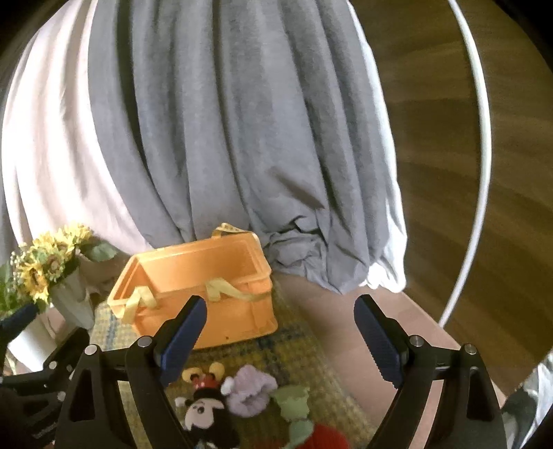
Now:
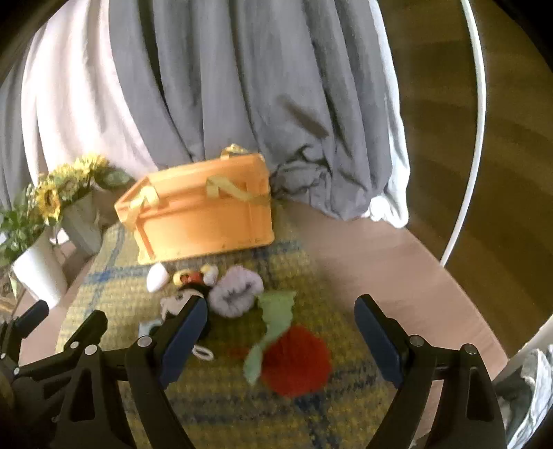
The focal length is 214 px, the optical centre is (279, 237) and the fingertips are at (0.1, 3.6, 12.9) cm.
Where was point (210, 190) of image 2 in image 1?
[211, 293]
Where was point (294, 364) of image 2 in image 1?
out of view
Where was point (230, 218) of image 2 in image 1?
[232, 314]
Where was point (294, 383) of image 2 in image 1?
out of view
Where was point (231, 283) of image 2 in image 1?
[247, 387]
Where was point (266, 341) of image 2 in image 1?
[294, 444]
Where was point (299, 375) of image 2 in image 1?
out of view
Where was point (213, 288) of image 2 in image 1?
[230, 395]
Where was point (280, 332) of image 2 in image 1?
[306, 437]
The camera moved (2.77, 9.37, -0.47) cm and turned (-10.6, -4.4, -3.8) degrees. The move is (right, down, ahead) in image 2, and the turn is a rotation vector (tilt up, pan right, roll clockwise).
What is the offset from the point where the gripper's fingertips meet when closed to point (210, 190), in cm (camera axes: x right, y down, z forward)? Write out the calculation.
Same point in image 1: (211, 293)
Lens distortion: too large to triangulate
Depth by eye ≈ 31.5 cm
Right of the camera ≈ -10.8 cm
Down from the camera ≈ -7.4 cm
Offset = (right, down, depth) - fingertips = (-10.8, -7.4, 31.5) - (0.1, 3.6, 12.9) = (-10.9, -11.0, 18.6) cm
Would the fingertips close on that exact spot? no
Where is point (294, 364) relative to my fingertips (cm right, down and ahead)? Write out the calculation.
Same point in image 1: out of view, so can't triangulate
Depth by eye ≈ 17.6 cm
Right of the camera ≈ 1.4 cm
Down from the camera ≈ 12.1 cm
Offset = (right, down, depth) - fingertips = (1.4, 12.1, 17.6) - (0.1, 3.6, 12.9) = (1.3, 8.5, 4.7) cm
Would the fingertips close on that exact spot? no
